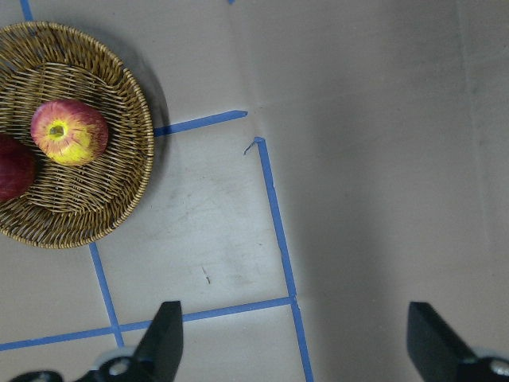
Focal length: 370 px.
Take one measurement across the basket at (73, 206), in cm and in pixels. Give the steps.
True size ≈ 23.7 cm
Edges: (76, 30), (76, 246)
Size in pixels = 246 - 30 = 216 px
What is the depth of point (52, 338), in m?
0.486
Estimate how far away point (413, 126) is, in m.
0.415
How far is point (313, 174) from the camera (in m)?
0.431
